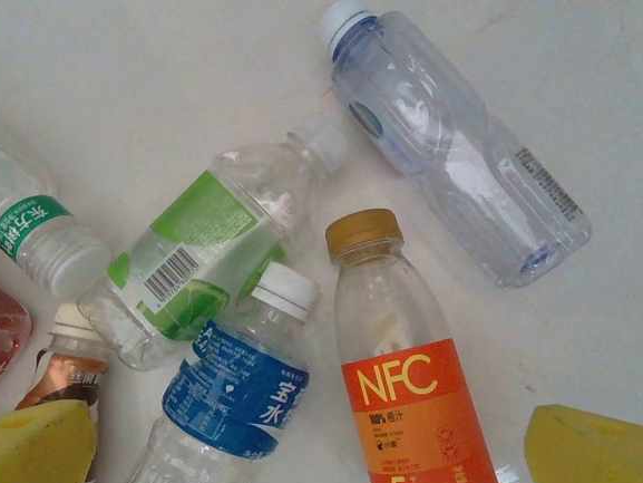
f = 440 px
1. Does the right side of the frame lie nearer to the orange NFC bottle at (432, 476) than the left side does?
yes
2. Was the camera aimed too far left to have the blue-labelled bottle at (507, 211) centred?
yes
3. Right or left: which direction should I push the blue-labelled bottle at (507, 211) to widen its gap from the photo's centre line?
right
